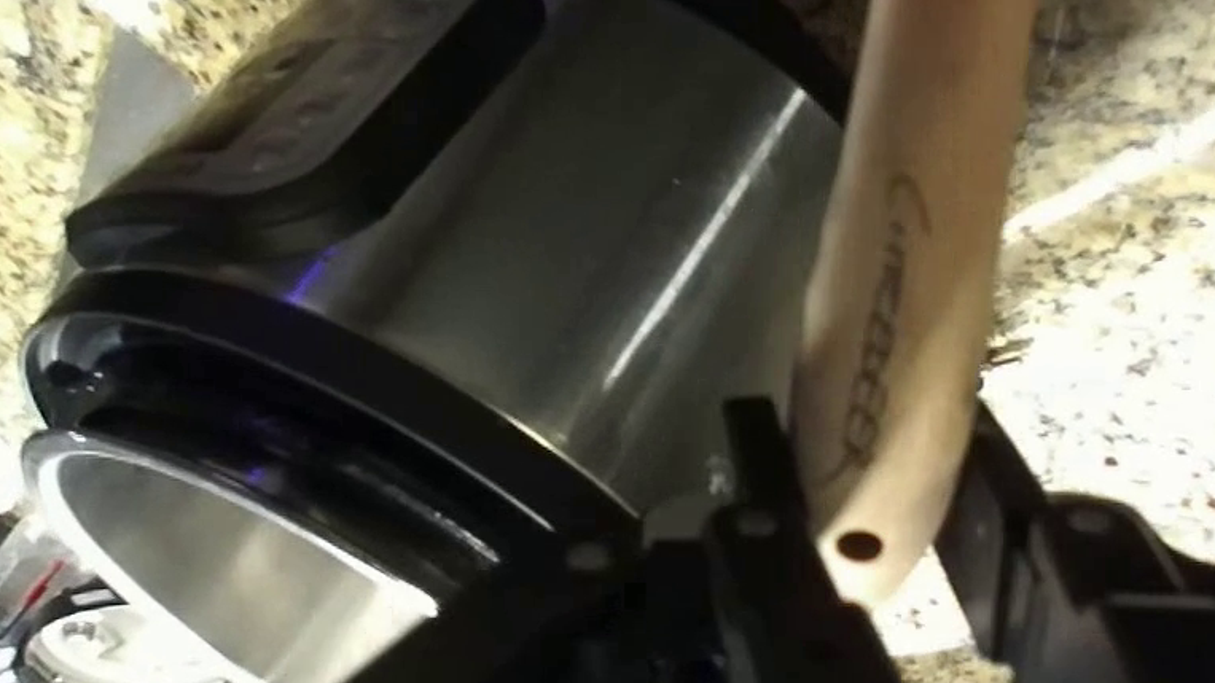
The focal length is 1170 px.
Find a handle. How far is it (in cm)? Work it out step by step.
Pixel: (897, 308)
Opposite edges: (838, 180), (1004, 204)
Size in pixels = √((1004 − 838)² + (204 − 180)²) = 168 px
Physical size ≈ 2.1 cm
Depth = focal length × physical size / size in pixels = 1170 × 2.1 / 168 = 14.6 cm
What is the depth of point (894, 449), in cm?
14.6
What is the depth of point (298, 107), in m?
0.280
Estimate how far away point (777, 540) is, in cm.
12.4
